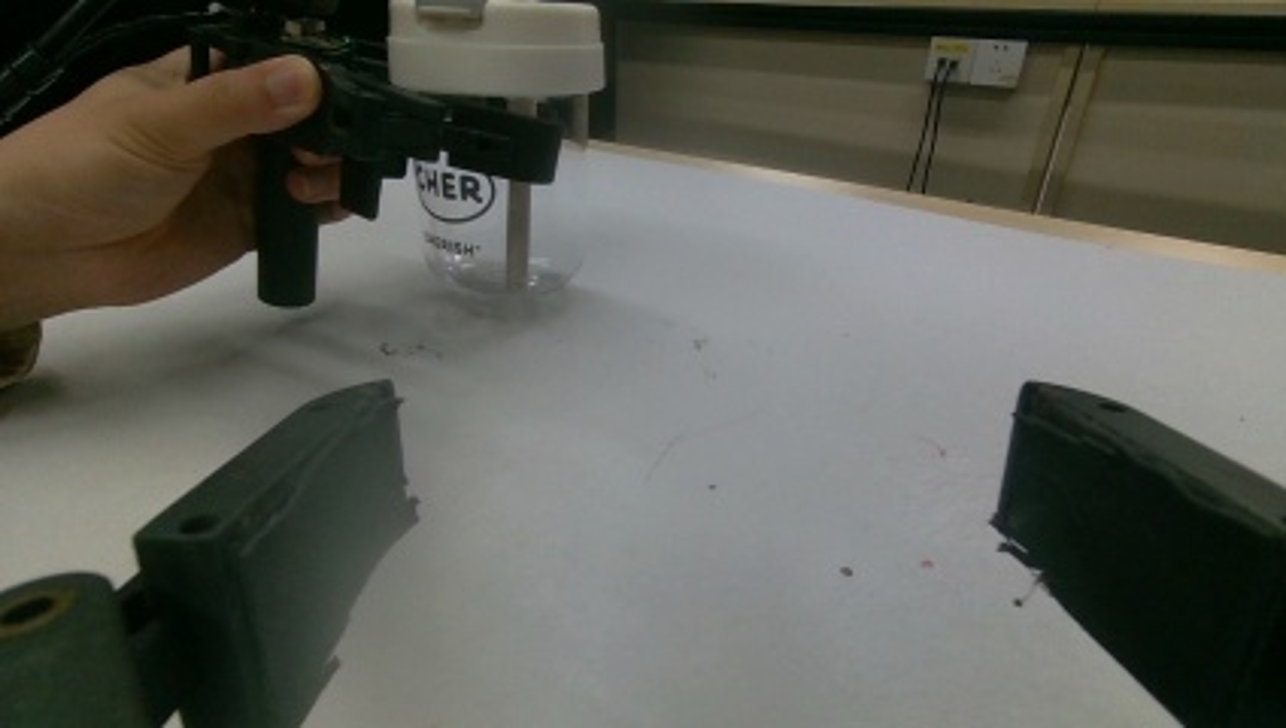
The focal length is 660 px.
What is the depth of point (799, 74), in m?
1.47
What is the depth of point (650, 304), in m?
0.31
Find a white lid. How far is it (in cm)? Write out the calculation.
Pixel: (523, 53)
Endpoints: (389, 48), (602, 48)
Size in the image = 602 − 389 = 213 px
Actual size ≈ 7.8 cm
Depth = focal length × actual size / size in the image = 660 × 7.8 / 213 = 24.2 cm
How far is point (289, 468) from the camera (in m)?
0.07
